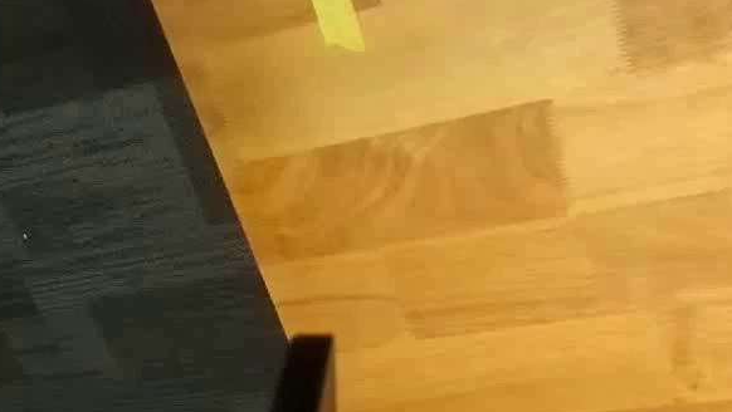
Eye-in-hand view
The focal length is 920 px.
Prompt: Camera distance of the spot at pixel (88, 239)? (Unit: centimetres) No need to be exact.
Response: 171 centimetres

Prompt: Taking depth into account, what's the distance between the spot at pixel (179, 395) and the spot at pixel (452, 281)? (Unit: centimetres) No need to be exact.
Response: 132 centimetres

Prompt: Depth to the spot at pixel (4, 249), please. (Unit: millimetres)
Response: 1780 millimetres

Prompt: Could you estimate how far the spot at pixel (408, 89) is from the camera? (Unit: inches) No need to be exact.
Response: 23 inches

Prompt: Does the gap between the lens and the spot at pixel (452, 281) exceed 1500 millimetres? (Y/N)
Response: N

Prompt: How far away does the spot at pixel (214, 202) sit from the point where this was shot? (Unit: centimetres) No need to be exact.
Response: 161 centimetres

